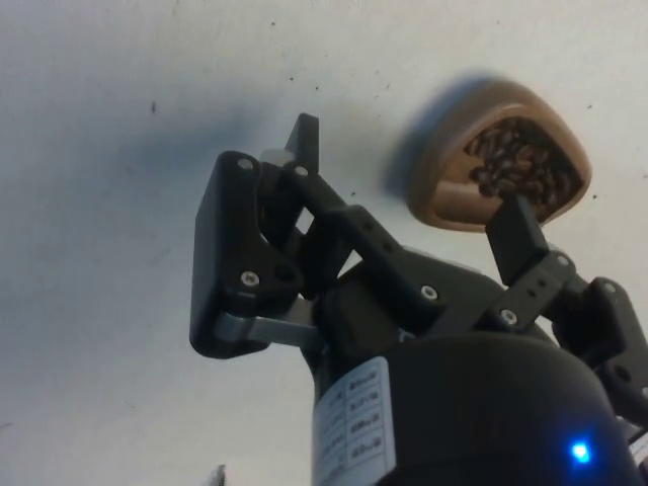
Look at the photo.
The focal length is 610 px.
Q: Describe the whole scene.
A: A black robot gripper with its jaws open reaches over a pale surface. Near its fingers is a rounded brown container holding small dark brown pieces that look like coffee beans. A few dark specks are scattered across the surface.
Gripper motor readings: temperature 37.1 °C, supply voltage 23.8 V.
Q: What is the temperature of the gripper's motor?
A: 37.1 °C
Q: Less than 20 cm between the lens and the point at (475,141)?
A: no
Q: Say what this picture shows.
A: It shows a black robotic gripper above a pale surface, next to a brown bowl with dark, bean-like pieces in it.
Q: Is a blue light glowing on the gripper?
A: Yes, it is.
